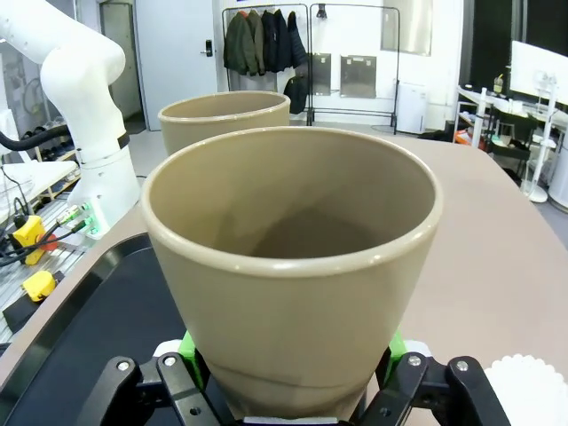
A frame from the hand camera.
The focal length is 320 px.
Of the spot at [532, 95] and the spot at [326, 391], the one in front from the camera's view is the spot at [326, 391].
In this photo, of the spot at [551, 210] and the spot at [198, 47], the more distant one is the spot at [198, 47].
The distance from the camera to the spot at [390, 166] comes out to 0.3 ft.
The Euclidean distance from the spot at [532, 95] to the spot at [132, 76] measures 17.2 ft.
From the look of it, the spot at [495, 118] is 6.5 ft from the camera.
The spot at [132, 76] sits 14.2 ft from the camera.
The direct distance between the spot at [551, 210] and the spot at [495, 118] works out to 2.9 ft.
